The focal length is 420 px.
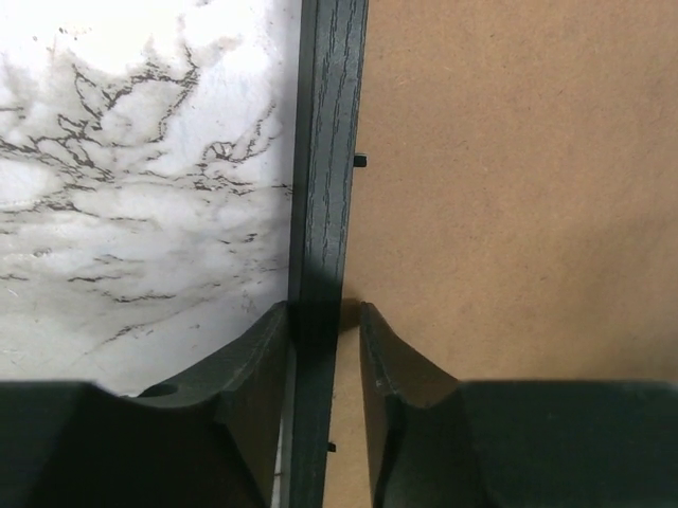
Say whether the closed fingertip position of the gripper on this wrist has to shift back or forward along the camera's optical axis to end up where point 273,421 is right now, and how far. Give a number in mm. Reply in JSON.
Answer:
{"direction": "back", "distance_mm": 41}

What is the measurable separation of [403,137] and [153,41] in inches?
3.04

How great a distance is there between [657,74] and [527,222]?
0.079 metres

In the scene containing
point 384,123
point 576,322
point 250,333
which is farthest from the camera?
point 576,322

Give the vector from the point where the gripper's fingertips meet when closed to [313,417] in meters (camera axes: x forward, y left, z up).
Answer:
(0.007, 0.004, -0.041)

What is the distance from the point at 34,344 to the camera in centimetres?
12.4

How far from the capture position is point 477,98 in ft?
0.458

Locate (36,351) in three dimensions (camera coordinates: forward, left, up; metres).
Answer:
(0.125, 0.093, -0.028)

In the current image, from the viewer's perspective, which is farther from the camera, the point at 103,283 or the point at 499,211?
the point at 499,211

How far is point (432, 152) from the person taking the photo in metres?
0.141

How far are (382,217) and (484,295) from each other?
6.1 centimetres

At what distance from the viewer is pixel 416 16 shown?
0.124 m

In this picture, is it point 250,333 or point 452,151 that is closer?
point 250,333

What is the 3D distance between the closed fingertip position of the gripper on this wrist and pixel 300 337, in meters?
0.013

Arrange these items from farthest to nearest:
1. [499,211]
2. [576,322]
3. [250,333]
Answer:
[576,322]
[499,211]
[250,333]

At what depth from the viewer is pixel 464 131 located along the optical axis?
0.142 m

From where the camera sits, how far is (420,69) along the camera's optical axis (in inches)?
5.09

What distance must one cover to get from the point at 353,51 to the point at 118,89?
0.065m

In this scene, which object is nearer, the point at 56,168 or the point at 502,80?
the point at 56,168

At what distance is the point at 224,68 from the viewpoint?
4.66 inches

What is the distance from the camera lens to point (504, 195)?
6.19 inches

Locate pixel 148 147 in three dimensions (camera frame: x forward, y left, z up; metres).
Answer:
(0.118, 0.055, 0.032)

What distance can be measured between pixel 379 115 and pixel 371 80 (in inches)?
0.42

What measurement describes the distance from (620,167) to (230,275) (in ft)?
0.546

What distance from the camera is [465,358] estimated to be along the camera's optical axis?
185 millimetres

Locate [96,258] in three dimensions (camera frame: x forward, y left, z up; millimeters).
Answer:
(122, 73, 0)

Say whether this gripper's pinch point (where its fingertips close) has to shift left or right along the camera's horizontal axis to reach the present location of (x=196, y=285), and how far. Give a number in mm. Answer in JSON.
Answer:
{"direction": "left", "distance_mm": 41}
